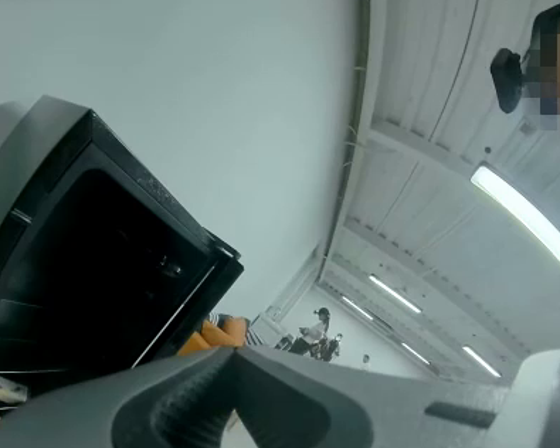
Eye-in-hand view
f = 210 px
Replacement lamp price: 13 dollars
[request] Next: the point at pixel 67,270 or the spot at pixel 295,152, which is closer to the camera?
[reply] the point at pixel 67,270
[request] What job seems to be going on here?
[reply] A gripper seems to be working near an open box-like appliance, but the exact task isn't clear.
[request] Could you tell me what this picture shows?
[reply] A tilted view from a gripper shows an open dark box-like appliance beside a pale wall, with people in the background under a ceiling lit by long lamps.
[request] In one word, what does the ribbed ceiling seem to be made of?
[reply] Metal
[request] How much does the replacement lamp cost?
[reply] 13 dollars
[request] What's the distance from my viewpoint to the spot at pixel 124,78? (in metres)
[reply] about 0.39 metres
